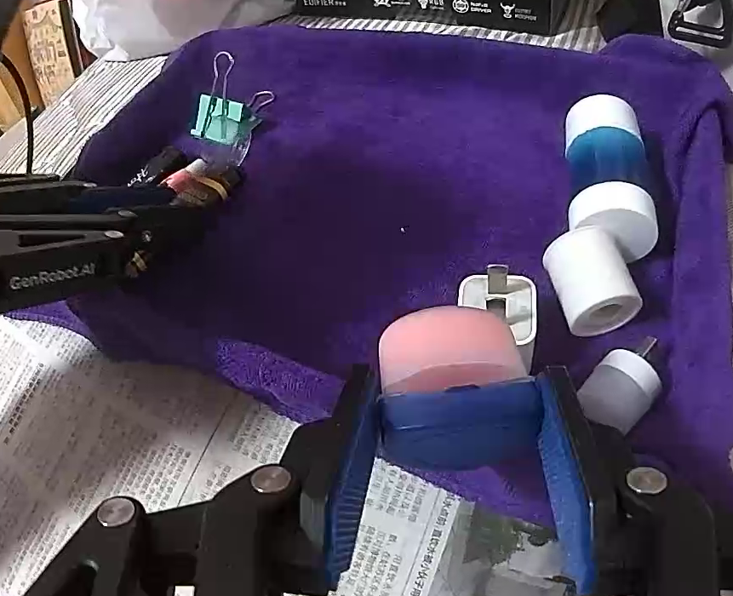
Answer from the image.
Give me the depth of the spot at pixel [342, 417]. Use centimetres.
10.2cm
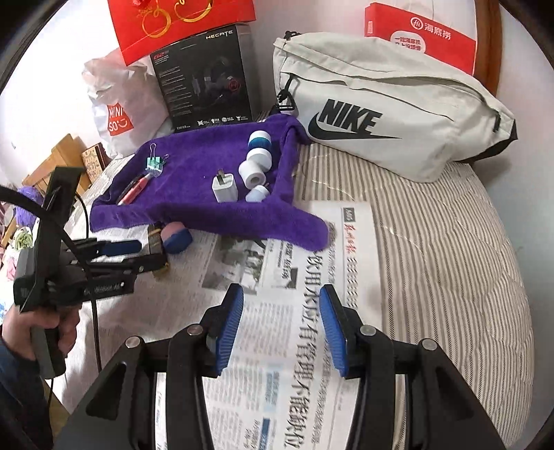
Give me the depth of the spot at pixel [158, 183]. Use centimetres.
33.0cm
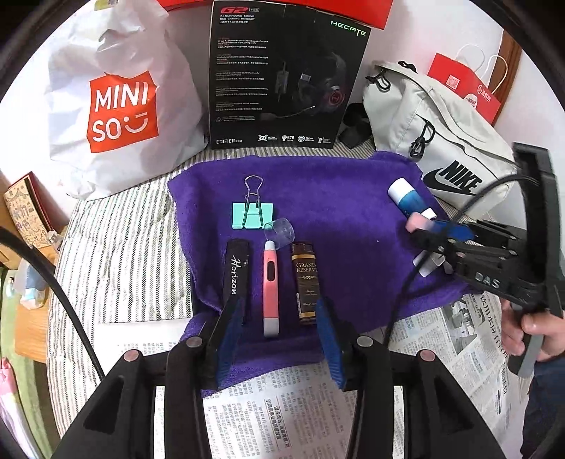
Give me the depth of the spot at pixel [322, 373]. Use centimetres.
15.9cm
